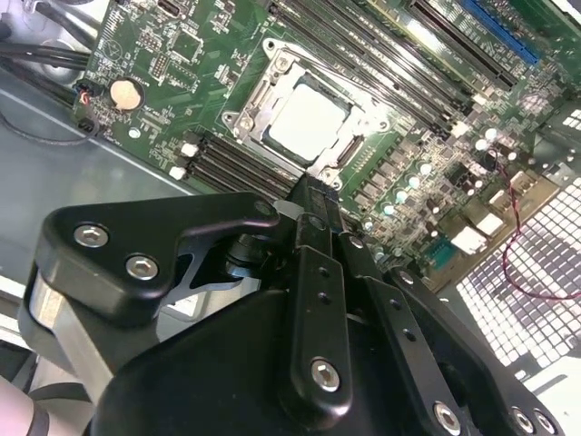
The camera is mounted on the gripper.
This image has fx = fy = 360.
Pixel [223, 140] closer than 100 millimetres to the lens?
nope
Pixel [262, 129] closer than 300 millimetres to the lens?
yep
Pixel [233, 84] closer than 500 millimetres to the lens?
yep
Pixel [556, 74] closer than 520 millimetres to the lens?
yep
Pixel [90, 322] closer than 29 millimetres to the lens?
nope
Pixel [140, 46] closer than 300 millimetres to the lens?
yep
